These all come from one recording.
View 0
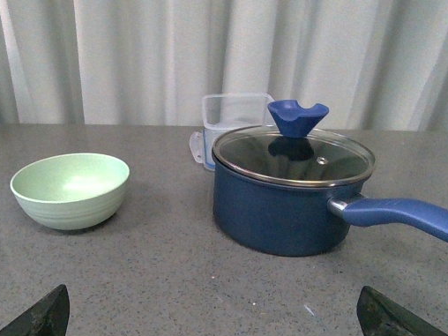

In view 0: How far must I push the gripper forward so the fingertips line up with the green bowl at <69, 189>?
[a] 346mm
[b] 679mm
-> a
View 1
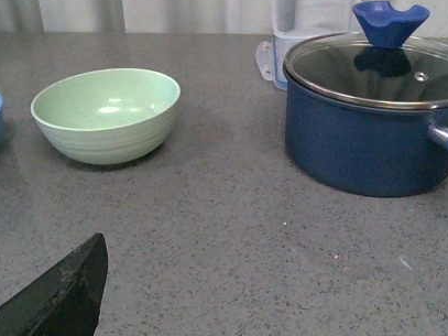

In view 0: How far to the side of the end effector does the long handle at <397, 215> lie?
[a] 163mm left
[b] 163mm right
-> b
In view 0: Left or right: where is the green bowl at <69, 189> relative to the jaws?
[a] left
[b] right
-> a
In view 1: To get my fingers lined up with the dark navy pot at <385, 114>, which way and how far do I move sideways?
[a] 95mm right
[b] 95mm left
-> a
